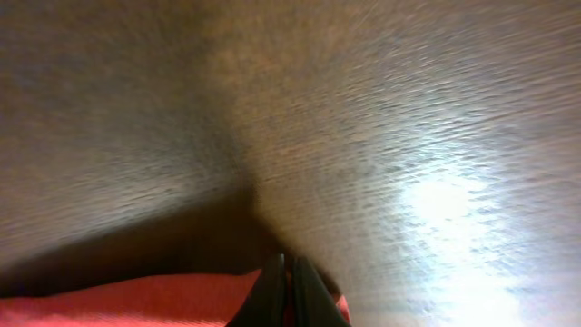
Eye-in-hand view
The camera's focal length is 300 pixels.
| pixel 487,300 camera distance | 14.4 centimeters |
| pixel 223,64 depth | 9.4 centimeters |
| farther item, pixel 468,122 vs pixel 110,240 | pixel 110,240 |
| pixel 147,80 depth (from camera) | 9.7 centimeters |
| point-to-point distance pixel 487,300–pixel 461,156 | 8.6 centimeters |
| depth at pixel 461,156 | 10.8 centimeters |
| distance pixel 468,122 to pixel 110,240 | 15.2 centimeters |
